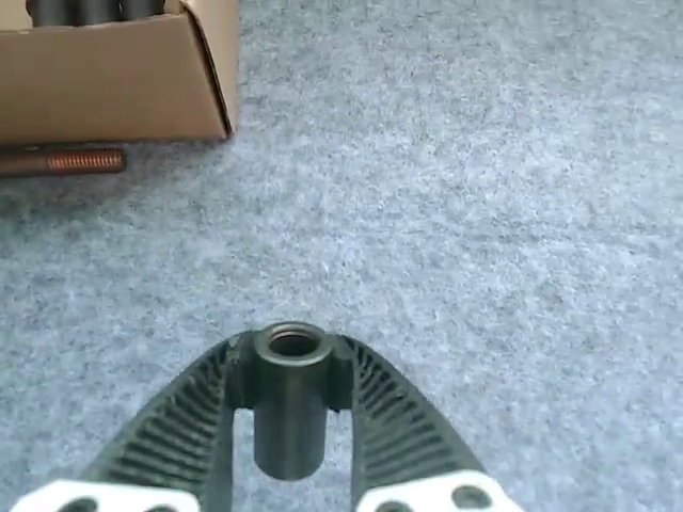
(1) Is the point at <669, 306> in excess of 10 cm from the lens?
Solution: Yes.
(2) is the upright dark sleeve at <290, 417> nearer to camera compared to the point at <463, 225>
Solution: Yes.
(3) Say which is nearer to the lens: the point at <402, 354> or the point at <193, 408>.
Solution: Should be the point at <193, 408>.
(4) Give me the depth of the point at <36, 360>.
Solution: About 16.4 cm.
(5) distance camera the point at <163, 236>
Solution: It's about 18.2 cm away.
